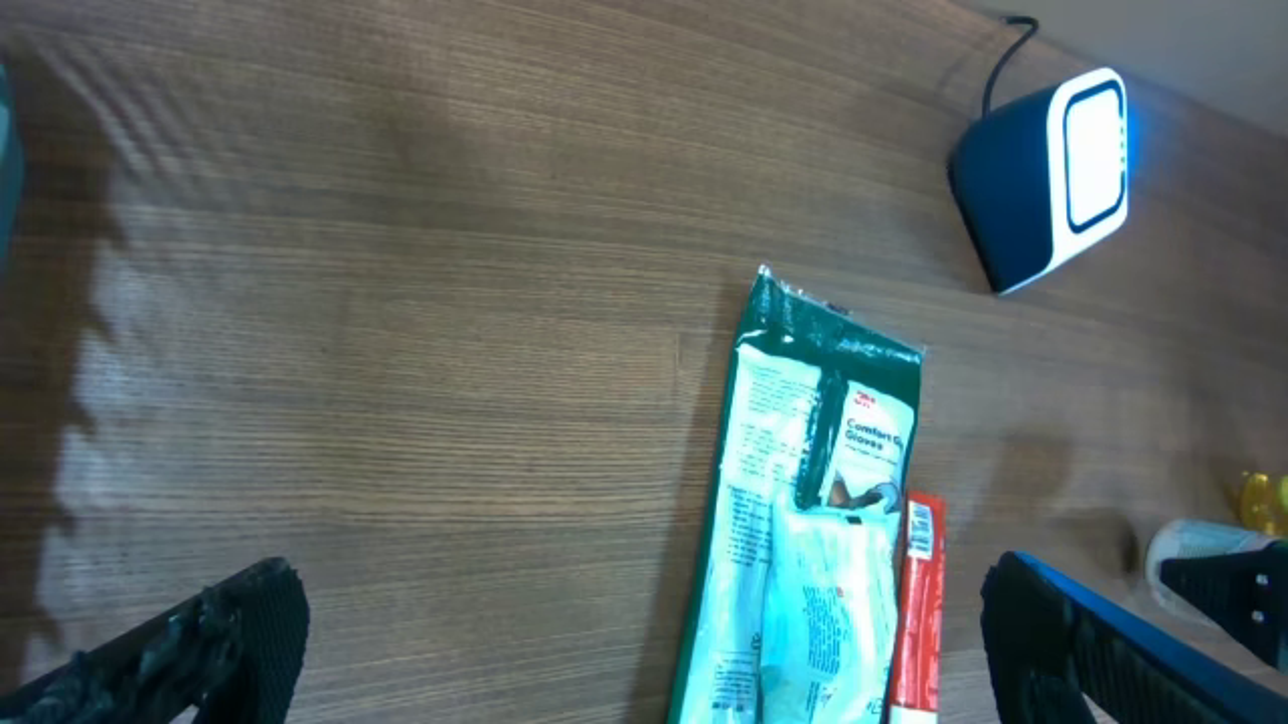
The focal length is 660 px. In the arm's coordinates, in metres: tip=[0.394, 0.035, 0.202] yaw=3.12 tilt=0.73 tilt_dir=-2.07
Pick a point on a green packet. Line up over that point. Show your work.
Green packet: at (818, 525)
Going straight down, the gripper lands at: (457, 518)
Error right in the picture ~ 0.167 m
Error up in the picture ~ -0.002 m
Picture right, in the arm's axes = (cos(yaw), sin(yaw)) = (cos(3.12), sin(3.12)) = (-1.000, 0.022)
Picture up, in the arm's axes = (-sin(yaw), cos(yaw)) = (-0.022, -1.000)
Move = error right * picture right + error up * picture up = 0.167 * (-1.000, 0.022) + (-0.002) * (-0.022, -1.000) = (-0.167, 0.006) m
Goal = tip + move = (0.394, 0.035) + (-0.167, 0.006) = (0.227, 0.041) m
Length of the move = sqrt((-0.167)**2 + 0.006**2) = 0.167 m
Lined up to begin with (within 0.02 m)? 0.167 >= 0.02, so no
